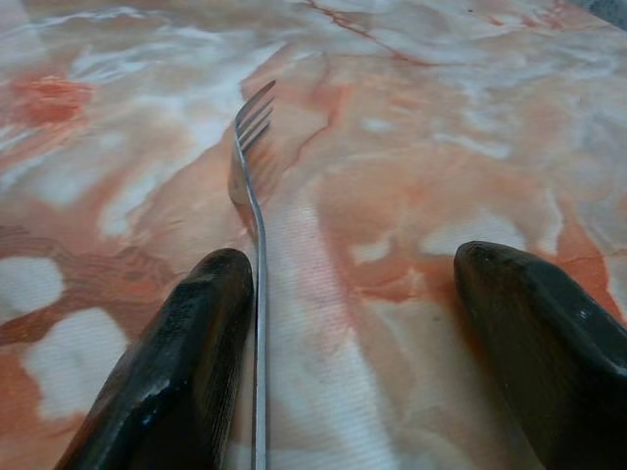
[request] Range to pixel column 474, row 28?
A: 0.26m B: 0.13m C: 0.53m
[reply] A: 0.26m
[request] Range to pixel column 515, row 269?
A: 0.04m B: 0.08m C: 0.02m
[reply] B: 0.08m
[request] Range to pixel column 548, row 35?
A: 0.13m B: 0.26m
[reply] B: 0.26m
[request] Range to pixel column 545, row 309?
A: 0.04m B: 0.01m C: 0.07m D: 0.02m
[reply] C: 0.07m
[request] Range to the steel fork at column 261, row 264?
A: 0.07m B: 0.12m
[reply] B: 0.12m
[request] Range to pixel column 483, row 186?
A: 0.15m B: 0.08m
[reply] A: 0.15m
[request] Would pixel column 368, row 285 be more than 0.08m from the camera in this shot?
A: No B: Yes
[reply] B: Yes
